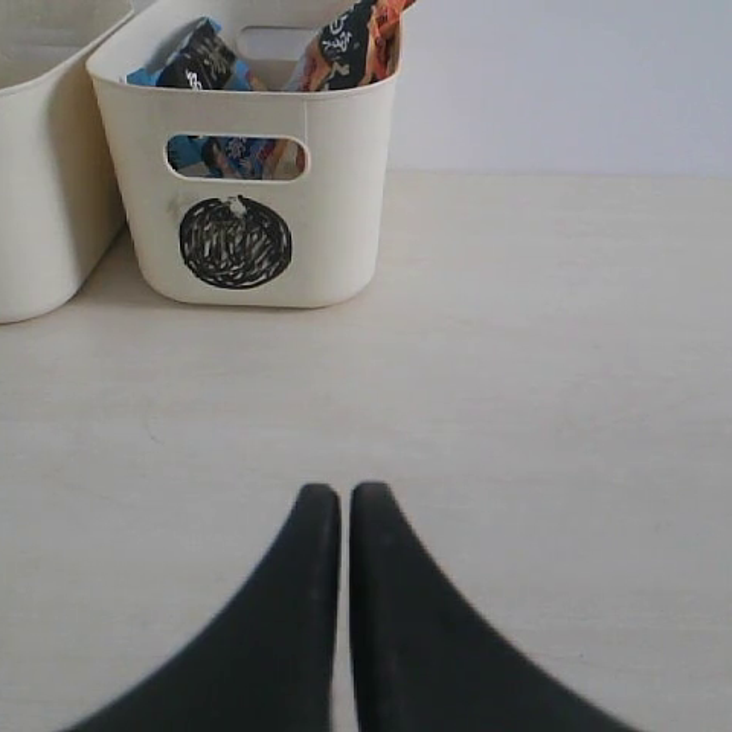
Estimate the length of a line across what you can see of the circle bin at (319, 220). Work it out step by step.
Actual size ≈ 15.7 cm
Edges: (112, 154), (386, 154)
Size in the image = 386 − 112 = 274 px
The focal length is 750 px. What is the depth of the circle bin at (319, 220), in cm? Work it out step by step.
Distance = focal length × actual size / size in the image = 750 × 15.7 / 274 = 43.0 cm
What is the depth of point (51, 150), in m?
0.430
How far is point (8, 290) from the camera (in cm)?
44.8
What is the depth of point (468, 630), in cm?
7.7
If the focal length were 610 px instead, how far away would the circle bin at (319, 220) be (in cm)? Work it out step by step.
Distance = focal length × actual size / size in the image = 610 × 15.7 / 274 = 35.0 cm
